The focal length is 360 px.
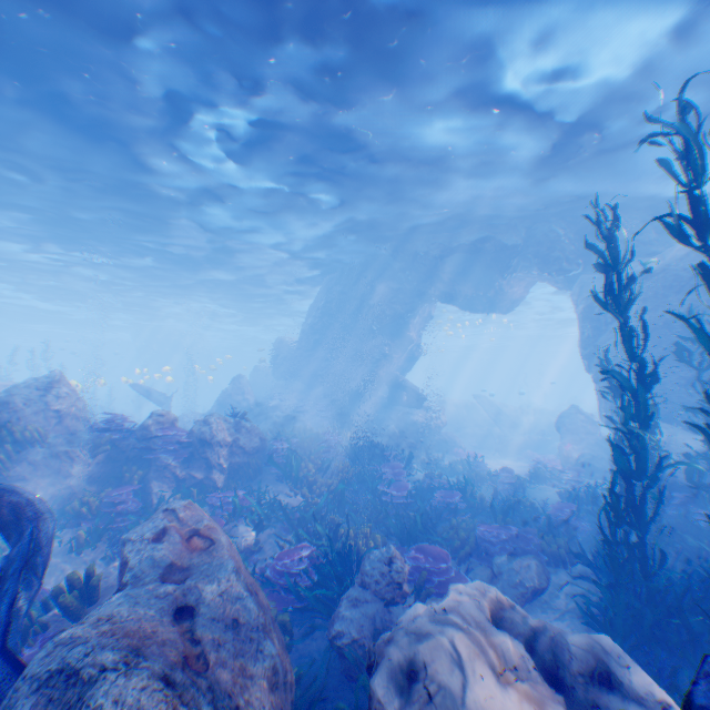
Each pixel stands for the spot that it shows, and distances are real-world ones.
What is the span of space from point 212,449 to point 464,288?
16720 mm

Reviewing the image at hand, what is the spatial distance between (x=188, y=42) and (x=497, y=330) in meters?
47.8

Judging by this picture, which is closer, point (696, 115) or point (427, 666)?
point (427, 666)

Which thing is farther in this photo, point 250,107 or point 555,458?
point 555,458

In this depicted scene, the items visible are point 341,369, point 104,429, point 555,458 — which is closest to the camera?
point 104,429

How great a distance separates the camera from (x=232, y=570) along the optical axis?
16.8 feet

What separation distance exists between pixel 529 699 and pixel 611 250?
22.3 ft

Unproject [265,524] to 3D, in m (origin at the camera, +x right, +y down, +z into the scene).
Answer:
(-2.57, 4.87, 10.23)

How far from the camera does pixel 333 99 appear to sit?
10.4 m

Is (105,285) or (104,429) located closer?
(104,429)

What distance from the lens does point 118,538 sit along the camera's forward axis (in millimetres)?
9141

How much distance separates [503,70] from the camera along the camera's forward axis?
30.7ft

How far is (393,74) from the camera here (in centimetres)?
955

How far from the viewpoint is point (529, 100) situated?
1031 centimetres

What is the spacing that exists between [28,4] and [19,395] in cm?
1013

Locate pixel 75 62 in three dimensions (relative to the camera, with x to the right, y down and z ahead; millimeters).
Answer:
(-7350, -7700, 9352)

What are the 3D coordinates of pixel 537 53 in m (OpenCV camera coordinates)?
(4.57, -7.54, 8.88)

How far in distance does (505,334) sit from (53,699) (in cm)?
5706

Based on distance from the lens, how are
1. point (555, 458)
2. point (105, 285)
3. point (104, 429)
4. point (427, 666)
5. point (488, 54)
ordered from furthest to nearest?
1. point (105, 285)
2. point (555, 458)
3. point (104, 429)
4. point (488, 54)
5. point (427, 666)

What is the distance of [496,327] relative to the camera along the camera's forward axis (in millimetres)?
48094

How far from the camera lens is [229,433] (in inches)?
464

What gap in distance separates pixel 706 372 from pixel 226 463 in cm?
1705

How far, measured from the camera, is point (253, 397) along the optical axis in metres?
25.0
